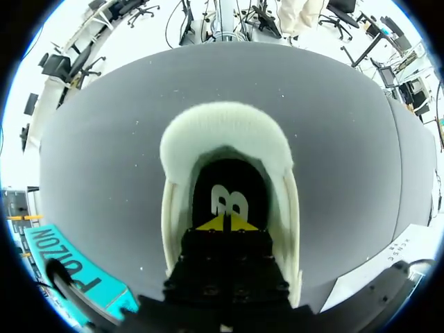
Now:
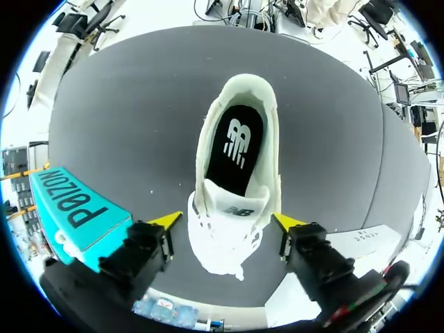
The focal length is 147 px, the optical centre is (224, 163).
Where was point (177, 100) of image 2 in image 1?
[148, 154]
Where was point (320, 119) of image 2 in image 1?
[335, 140]
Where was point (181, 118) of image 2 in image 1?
[156, 180]
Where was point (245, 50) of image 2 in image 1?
[223, 70]
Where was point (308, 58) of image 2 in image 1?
[301, 64]
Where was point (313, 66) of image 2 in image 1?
[309, 72]
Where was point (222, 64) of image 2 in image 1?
[196, 94]
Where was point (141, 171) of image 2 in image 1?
[126, 243]
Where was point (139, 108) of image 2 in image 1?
[108, 168]
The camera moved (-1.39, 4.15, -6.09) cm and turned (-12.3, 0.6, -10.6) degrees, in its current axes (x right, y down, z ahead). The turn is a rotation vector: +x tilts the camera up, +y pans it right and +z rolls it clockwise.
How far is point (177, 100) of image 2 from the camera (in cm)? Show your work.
Match in image 1: (148, 154)
Lens distortion: too large to triangulate
Depth by eye ≈ 22.0 cm
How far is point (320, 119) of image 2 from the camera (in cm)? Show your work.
Match in image 1: (335, 140)
Lens distortion: too large to triangulate
Depth by eye ≈ 21.1 cm
